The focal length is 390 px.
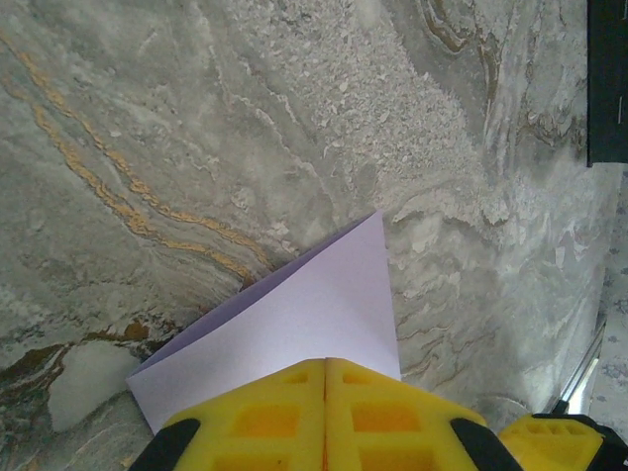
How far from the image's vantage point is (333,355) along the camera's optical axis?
0.14m

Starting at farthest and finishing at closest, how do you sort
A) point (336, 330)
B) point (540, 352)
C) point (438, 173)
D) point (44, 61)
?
point (540, 352) → point (438, 173) → point (336, 330) → point (44, 61)

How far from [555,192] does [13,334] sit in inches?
12.98

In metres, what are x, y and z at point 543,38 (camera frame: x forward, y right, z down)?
(0.222, 0.133, -0.115)

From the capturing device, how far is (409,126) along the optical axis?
14.8cm

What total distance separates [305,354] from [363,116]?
8.2cm

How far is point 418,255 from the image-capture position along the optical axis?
0.17 m

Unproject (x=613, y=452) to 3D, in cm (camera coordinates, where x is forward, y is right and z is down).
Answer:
(22.9, 17.9, 13.0)

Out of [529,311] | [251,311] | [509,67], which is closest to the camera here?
[251,311]

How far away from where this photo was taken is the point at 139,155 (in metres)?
0.08

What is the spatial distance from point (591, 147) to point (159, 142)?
1.206ft

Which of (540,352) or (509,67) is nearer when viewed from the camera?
(509,67)

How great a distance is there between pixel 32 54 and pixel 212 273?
0.189ft

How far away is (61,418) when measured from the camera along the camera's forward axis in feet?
0.27

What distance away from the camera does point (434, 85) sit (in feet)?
0.51

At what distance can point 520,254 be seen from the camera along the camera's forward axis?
0.26m

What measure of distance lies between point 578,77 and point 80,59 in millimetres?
327

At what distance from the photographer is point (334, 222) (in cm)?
12.9

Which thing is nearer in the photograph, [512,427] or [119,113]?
[119,113]

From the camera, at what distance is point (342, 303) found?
0.14 m

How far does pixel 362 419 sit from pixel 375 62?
108 mm

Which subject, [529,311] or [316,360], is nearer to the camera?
[316,360]

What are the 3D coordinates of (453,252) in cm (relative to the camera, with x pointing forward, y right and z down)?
(19.2, 6.9, 0.9)
